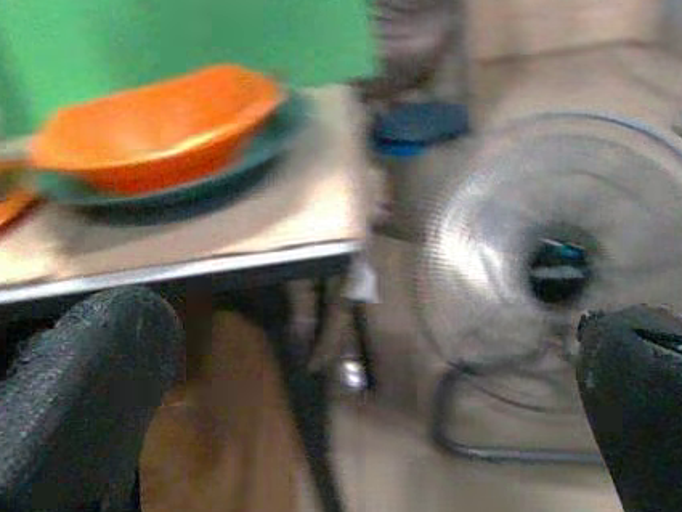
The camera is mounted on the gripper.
Operator: Camera distance of the point at (x=16, y=464) in millimetres? Just the number.
Robot: 57
Operator: Who is nearer to the camera, the point at (x=74, y=223) or the point at (x=588, y=175)?
Robot: point at (x=74, y=223)
Operator: Work out how far the point at (x=199, y=170) is from the point at (x=588, y=175). Use millimetres. Just the number.
Robot: 664
